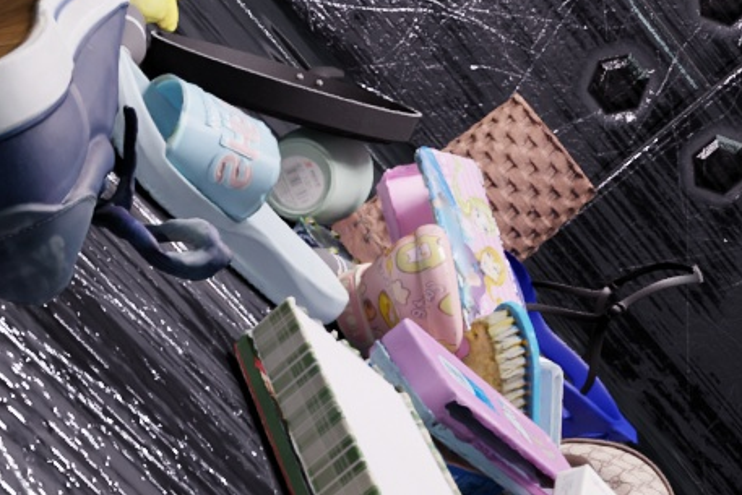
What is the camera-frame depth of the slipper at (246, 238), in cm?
94.1
